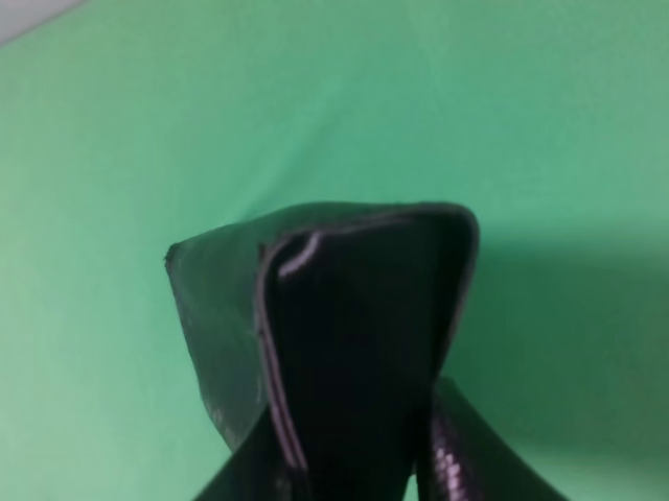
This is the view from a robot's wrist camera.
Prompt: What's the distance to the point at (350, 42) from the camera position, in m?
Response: 0.248

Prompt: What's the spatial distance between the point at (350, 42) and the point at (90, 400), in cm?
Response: 18.2

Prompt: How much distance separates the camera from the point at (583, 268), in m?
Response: 0.202

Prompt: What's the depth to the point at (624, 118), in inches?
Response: 8.1

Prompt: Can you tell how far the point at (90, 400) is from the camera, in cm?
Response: 26.6

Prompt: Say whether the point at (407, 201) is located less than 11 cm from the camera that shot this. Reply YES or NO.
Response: NO

